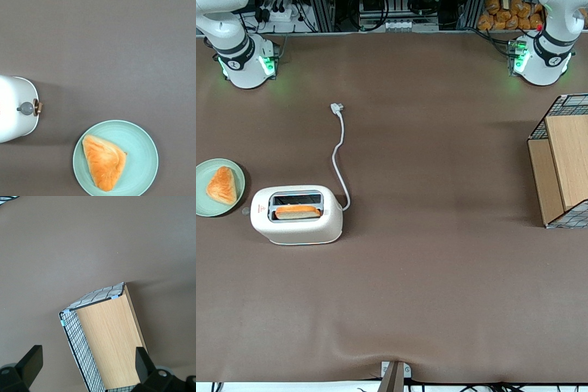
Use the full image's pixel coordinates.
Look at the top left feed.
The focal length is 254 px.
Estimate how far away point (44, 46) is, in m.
0.583
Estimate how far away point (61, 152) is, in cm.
61.9
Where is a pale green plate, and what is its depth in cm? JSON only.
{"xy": [141, 168], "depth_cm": 61.2}
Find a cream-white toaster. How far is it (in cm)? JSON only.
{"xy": [4, 119], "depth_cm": 44.7}
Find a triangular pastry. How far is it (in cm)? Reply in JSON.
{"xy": [104, 161], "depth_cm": 56.8}
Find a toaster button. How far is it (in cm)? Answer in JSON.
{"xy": [27, 107], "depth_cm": 46.0}
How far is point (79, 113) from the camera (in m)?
0.605
